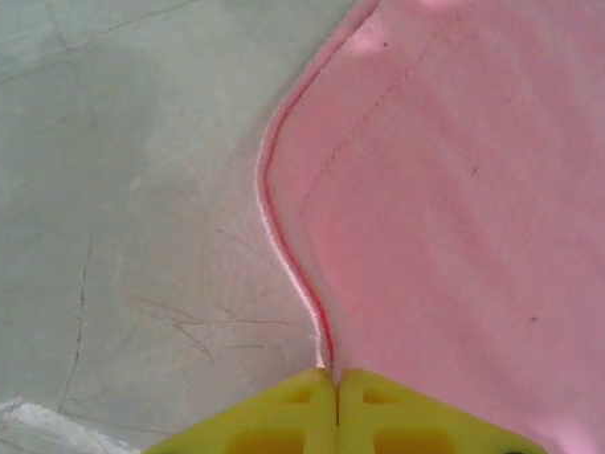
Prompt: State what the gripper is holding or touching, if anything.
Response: The edge of the pink fabric.

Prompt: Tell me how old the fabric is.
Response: Can't tell from the photo.

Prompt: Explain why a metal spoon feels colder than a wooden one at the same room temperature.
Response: Metal conducts heat away from your skin faster than wood does.

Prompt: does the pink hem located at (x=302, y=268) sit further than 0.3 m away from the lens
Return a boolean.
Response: false

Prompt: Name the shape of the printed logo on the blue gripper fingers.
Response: The fingers are yellow, with no visible logo.

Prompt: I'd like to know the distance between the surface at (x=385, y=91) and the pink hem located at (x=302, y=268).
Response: Roughly 0.049 m in a straight line.

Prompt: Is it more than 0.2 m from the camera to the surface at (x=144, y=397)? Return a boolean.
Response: false

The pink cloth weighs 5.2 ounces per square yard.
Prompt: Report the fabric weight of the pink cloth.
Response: The pink cloth weighs 5.2 ounces per square yard.

